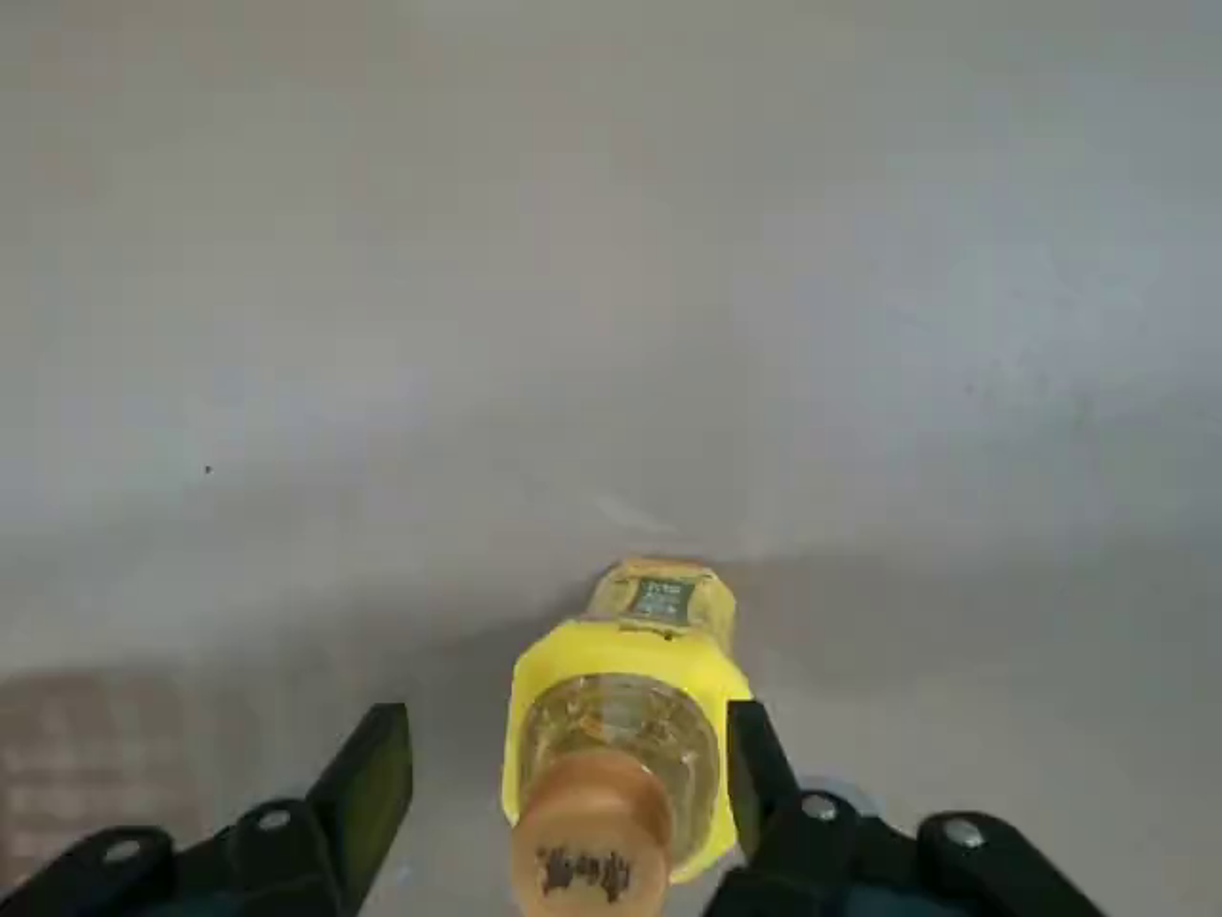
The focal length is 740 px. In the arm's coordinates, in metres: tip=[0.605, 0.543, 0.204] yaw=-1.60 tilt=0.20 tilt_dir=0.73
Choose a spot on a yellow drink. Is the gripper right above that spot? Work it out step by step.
Yellow drink: at (621, 734)
Where the gripper would land: (577, 714)
Error right in the picture ≈ 0.010 m
Error up in the picture ≈ -0.004 m
Picture right, in the arm's axes = (cos(yaw), sin(yaw)) = (cos(-1.60), sin(-1.60)) = (-0.029, -1.000)
Picture up, in the arm's axes = (-sin(yaw), cos(yaw)) = (1.000, -0.029)
Move = error right × picture right + error up × picture up = 0.010 × (-0.029, -1.000) + (-0.004) × (1.000, -0.029) = (-0.004, -0.010) m
Target = tip + move = (0.605, 0.543) + (-0.004, -0.010) = (0.601, 0.533) m
Length of the move = √((-0.004)² + (-0.010)²) = 0.011 m
Lined up (within 0.02 m)? 0.011 < 0.02, so yes
